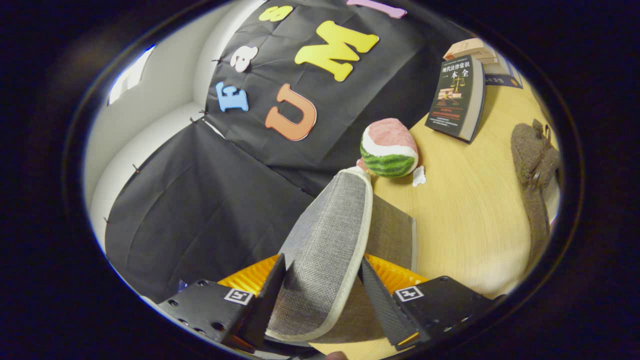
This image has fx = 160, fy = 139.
Input: Work out how far the small white tag at column 419, row 176 is from the camera's viewpoint.
Output: 34.9 cm
Input: What's the camera-distance offset of the surface at column 265, row 170 beyond the surface at column 296, row 103?
Output: 30.8 cm
Input: Which is nearer to us in this shot, the surface at column 270, row 203 or the flat grey-brown fabric panel at column 395, row 232?
Output: the flat grey-brown fabric panel at column 395, row 232
Input: Please estimate how far the small white tag at column 419, row 176 lies from the surface at column 210, row 131.
Output: 143.1 cm
Input: Give me the range from the camera to the watermelon plush ball at column 389, row 147.
Output: 34.3 cm
Input: Measure the straight-line distance from the surface at column 227, row 127 to the flat grey-brown fabric panel at column 395, row 232.
Output: 133.8 cm
Input: What is the direct line distance between the surface at column 270, row 203 and the watermelon plush ball at column 389, row 147?
Output: 84.5 cm
